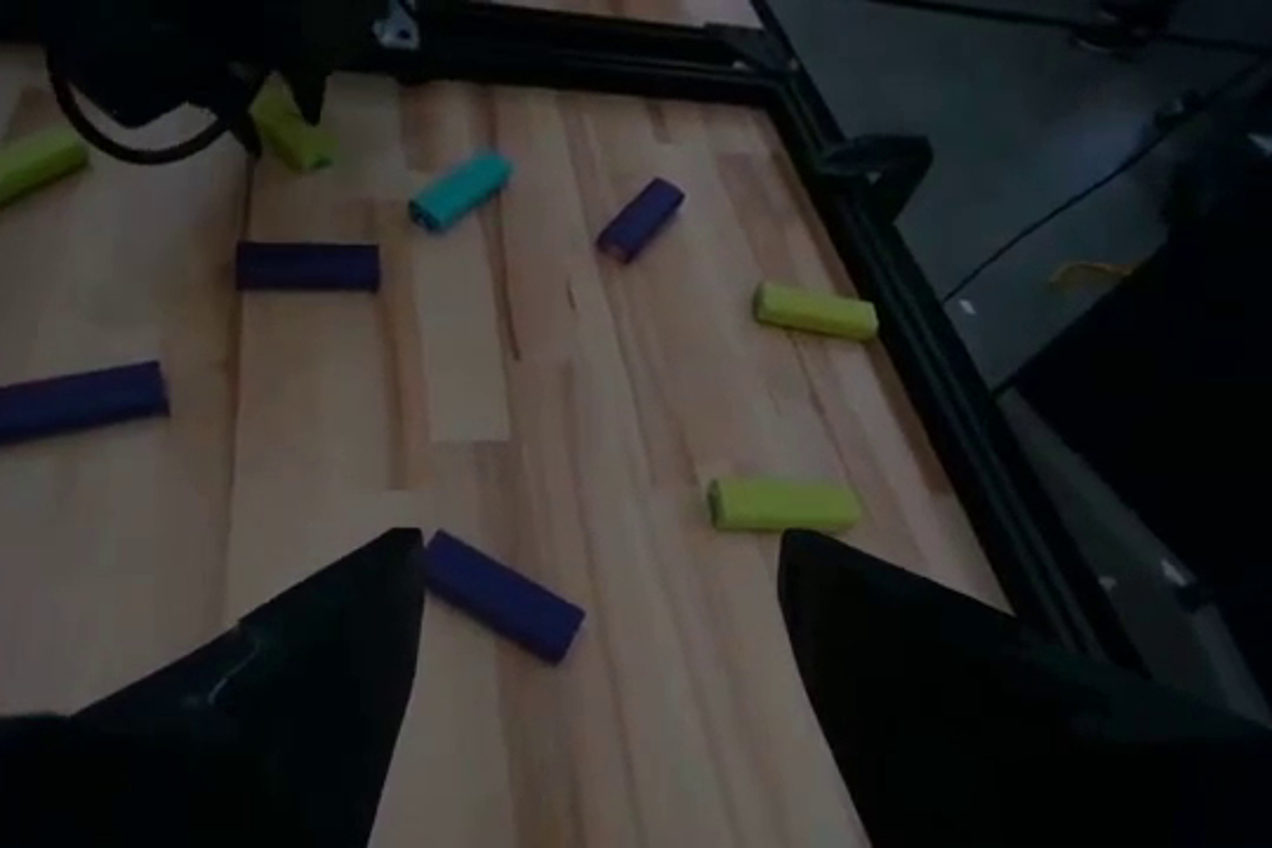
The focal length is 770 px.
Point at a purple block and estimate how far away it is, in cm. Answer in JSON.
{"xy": [500, 594], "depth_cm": 33.1}
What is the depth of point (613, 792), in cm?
31.0
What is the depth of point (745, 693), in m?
0.344
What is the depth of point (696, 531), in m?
0.385
